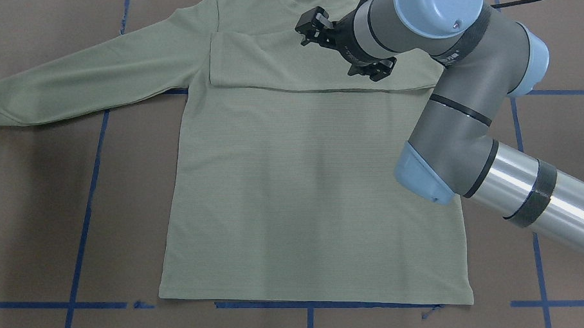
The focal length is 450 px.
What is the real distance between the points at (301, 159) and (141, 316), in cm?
37.8
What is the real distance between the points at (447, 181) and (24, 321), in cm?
71.7
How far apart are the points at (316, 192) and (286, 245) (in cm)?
10.8
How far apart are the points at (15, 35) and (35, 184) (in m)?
0.342
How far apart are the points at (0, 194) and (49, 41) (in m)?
0.327
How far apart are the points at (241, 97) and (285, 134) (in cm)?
12.2
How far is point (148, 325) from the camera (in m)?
0.741
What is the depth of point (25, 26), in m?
0.942
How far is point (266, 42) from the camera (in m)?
0.926
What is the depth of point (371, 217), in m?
0.810
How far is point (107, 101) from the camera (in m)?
0.881
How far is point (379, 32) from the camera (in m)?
0.509
